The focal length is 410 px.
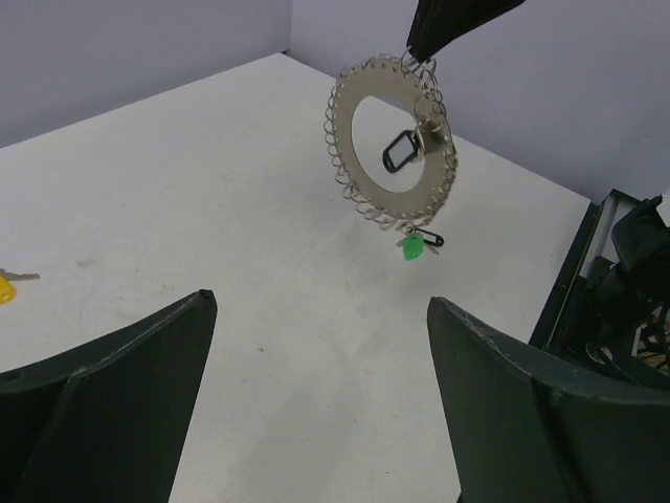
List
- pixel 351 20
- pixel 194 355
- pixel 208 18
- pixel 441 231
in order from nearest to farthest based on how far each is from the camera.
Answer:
pixel 194 355 → pixel 441 231 → pixel 208 18 → pixel 351 20

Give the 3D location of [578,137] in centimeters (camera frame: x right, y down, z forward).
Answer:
(42.0, -20.2, 69.6)

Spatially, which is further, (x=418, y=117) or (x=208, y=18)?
(x=208, y=18)

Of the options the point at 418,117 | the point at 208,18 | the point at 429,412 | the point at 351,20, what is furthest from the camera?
the point at 351,20

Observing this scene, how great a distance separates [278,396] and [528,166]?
645 millimetres

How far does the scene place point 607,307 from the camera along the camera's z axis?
48.8 centimetres

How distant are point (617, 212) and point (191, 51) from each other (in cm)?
79.1

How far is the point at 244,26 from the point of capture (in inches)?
31.64

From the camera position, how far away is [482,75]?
2.399 feet

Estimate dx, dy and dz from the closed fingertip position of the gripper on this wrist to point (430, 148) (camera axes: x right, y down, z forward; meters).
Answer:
(0.078, -0.097, 0.156)

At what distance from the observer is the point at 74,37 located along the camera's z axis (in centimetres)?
57.0

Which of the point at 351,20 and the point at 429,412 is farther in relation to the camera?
the point at 351,20

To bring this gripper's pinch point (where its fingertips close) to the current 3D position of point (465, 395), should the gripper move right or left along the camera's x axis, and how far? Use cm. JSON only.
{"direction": "right", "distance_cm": 3.9}

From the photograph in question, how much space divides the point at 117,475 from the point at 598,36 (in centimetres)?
78.0

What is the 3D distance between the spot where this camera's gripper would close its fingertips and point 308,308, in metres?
0.310

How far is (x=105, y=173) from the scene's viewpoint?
0.553m

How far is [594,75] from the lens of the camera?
0.636 meters

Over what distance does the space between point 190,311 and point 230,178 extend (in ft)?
1.603

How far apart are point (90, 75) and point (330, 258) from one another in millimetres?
467

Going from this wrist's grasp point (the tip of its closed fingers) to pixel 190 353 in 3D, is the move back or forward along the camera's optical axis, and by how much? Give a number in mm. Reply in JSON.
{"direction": "back", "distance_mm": 23}

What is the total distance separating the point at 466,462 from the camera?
105 mm

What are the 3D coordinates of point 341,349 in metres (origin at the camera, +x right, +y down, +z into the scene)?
(0.009, 0.096, 0.427)

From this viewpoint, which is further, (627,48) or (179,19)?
(179,19)

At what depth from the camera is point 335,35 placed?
85.6cm

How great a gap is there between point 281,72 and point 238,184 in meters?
0.376

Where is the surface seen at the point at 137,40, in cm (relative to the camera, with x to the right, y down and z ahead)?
(-30.9, -34.1, 64.4)

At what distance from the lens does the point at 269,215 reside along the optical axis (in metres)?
0.548
